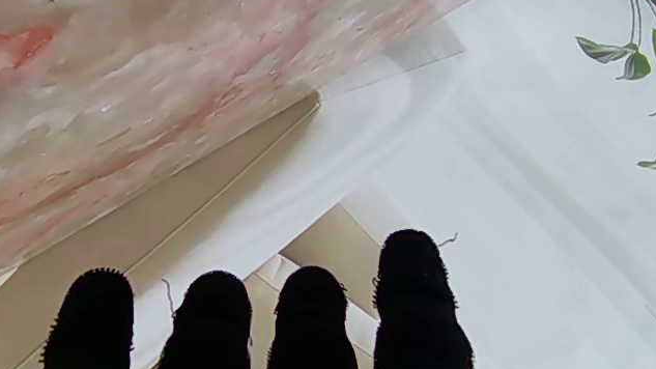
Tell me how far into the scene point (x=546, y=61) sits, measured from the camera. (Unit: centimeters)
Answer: About 80.8 cm.
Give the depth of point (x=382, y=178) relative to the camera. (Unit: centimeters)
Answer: About 65.7 cm.
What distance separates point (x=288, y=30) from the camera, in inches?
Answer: About 14.6 in.
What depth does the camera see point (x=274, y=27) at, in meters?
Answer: About 0.348 m.
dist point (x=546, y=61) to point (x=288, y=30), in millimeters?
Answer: About 557 mm.
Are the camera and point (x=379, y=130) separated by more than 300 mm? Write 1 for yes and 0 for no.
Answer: 1
